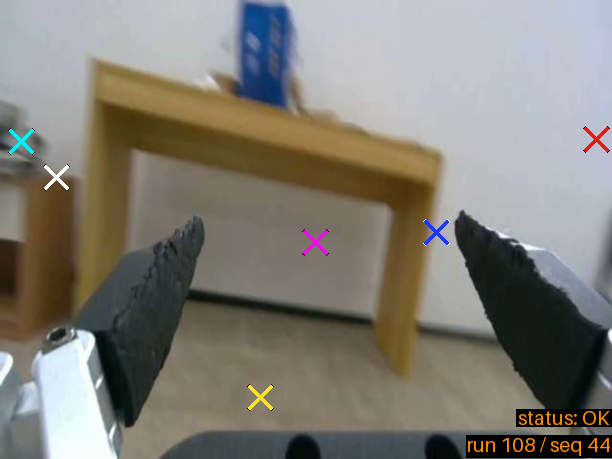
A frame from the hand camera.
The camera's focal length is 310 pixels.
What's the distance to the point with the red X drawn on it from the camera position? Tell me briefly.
About 190 cm from the camera.
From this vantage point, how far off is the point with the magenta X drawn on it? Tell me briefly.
I'd say 173 cm.
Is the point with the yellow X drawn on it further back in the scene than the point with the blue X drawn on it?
No
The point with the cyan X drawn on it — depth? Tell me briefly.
Roughly 109 cm from the viewpoint.
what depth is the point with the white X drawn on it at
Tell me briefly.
I'd say 122 cm.
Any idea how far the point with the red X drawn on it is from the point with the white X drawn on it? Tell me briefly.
Around 286 cm.
